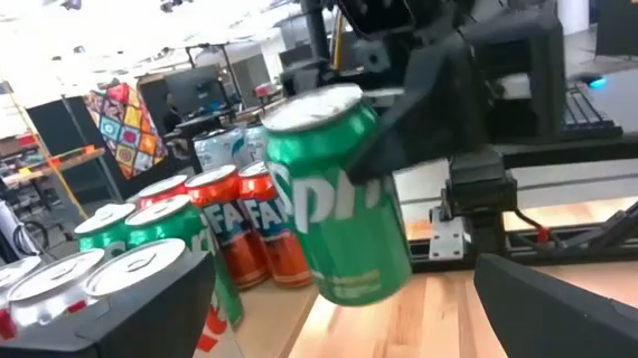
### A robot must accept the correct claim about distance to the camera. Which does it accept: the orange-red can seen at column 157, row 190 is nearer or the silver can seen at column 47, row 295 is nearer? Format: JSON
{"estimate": "the silver can is nearer"}

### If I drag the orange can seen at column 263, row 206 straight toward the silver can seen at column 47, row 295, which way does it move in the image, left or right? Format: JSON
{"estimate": "left"}

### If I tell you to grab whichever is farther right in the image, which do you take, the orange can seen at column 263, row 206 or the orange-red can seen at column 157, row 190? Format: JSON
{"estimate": "the orange can"}

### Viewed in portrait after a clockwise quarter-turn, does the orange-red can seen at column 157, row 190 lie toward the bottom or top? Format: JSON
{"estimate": "top"}

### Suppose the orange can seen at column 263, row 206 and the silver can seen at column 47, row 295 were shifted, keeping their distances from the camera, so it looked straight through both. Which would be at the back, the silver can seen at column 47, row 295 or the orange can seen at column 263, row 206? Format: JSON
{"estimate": "the orange can"}

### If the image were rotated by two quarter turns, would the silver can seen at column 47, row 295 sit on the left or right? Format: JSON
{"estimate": "right"}

